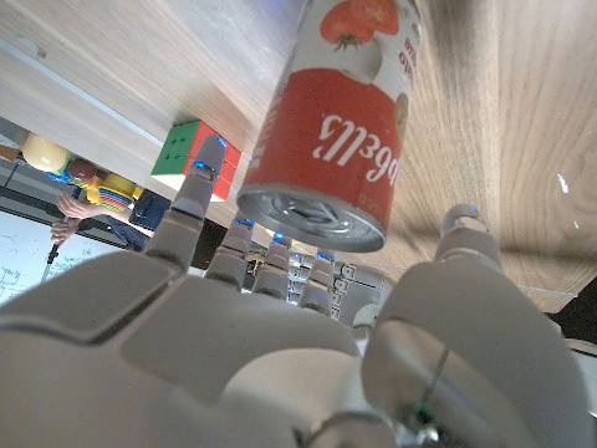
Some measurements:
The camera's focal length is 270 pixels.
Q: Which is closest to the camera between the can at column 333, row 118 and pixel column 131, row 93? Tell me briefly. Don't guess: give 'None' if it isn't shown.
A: The closer one is the can at column 333, row 118.
